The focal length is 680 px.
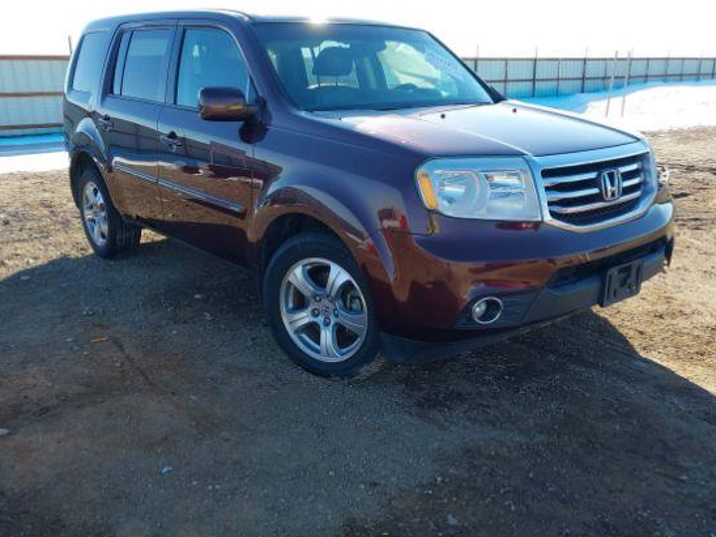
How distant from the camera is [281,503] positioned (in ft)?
8.91

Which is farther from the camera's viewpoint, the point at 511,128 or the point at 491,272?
the point at 511,128

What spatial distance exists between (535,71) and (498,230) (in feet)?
102

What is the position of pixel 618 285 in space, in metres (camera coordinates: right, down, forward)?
(1.26, 0.08, 3.30)

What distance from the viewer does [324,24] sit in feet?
14.0

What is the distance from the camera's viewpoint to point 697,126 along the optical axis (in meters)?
19.8

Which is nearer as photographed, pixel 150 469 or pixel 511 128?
pixel 150 469

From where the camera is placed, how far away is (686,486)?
2.83m

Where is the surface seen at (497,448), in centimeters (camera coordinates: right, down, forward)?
(63, 81, 308)

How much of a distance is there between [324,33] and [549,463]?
9.23ft

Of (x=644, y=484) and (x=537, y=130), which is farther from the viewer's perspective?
(x=537, y=130)

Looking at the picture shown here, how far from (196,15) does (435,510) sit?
3.34 m

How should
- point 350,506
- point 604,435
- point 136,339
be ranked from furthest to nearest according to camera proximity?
point 136,339
point 604,435
point 350,506

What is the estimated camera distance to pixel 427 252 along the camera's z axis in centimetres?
295

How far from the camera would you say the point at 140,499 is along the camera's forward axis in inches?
108

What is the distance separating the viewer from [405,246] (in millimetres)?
3003

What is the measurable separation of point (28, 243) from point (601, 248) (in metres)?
5.51

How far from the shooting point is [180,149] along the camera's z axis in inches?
168

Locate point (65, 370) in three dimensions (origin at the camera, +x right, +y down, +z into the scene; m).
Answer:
(-1.68, 0.59, 3.86)

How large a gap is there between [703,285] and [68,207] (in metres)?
6.85

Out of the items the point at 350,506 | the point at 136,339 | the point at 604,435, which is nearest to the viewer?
the point at 350,506

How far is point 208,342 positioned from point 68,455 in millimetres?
1311

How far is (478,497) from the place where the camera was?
275cm
